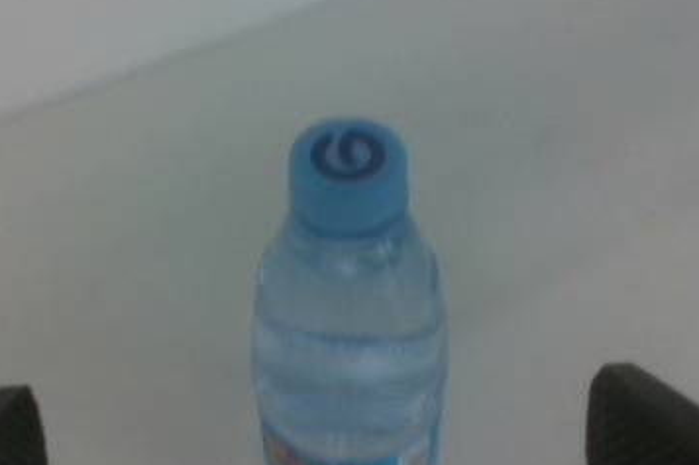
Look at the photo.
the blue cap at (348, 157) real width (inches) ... 1.2
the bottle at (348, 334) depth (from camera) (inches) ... 9.6
